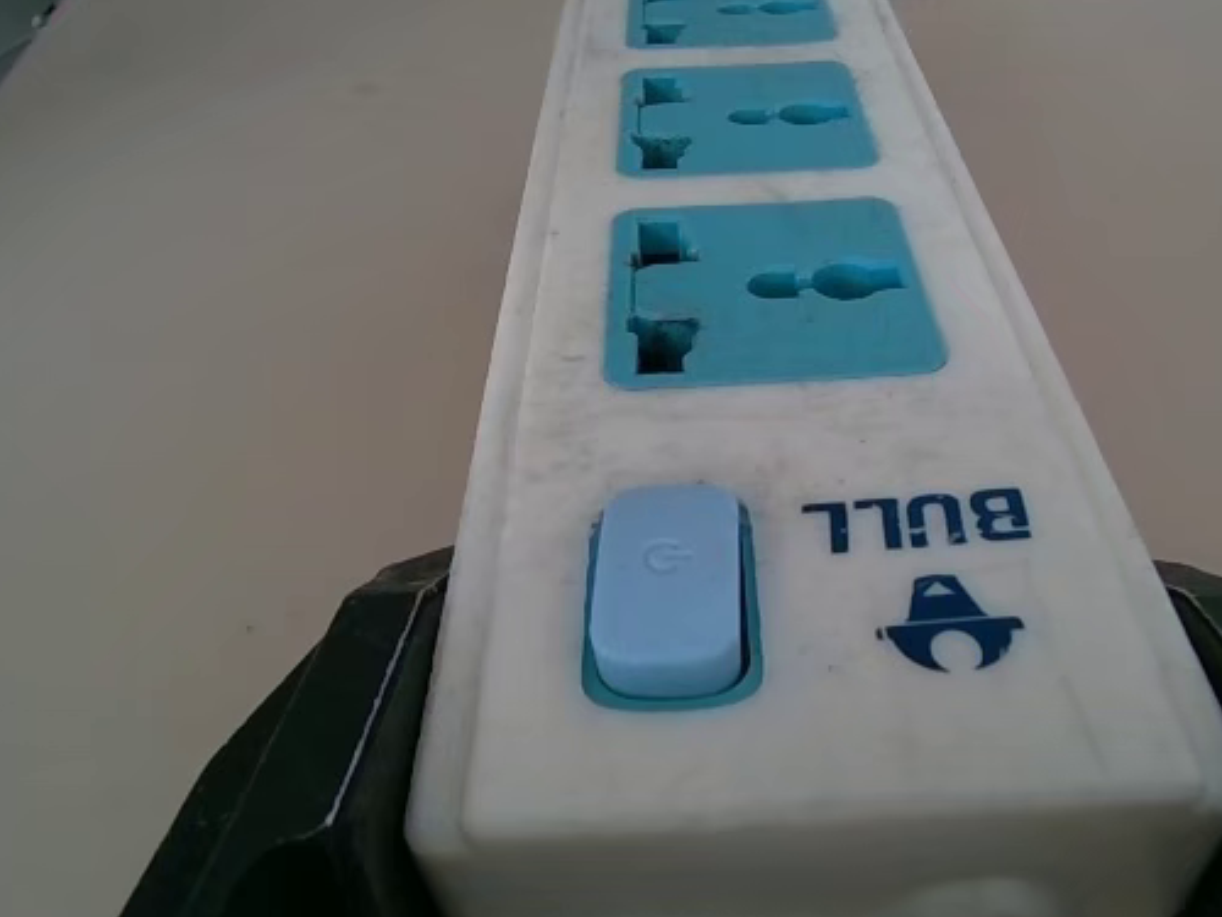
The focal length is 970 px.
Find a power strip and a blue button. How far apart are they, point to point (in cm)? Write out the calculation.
Power strip: at (822, 685), depth ≈ 6.6 cm
Blue button: at (663, 632), depth ≈ 6.6 cm
Offset in the image plane ≈ 1.2 cm
Depth offset = 6.6 − 6.6 = 0.0 cm
Distance = √(offset in the image plane² + depth offset²) = √(1.2² + 0.0²) = 1.2 cm
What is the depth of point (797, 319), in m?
0.095
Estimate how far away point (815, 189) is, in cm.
11.2
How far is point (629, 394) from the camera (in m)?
0.088
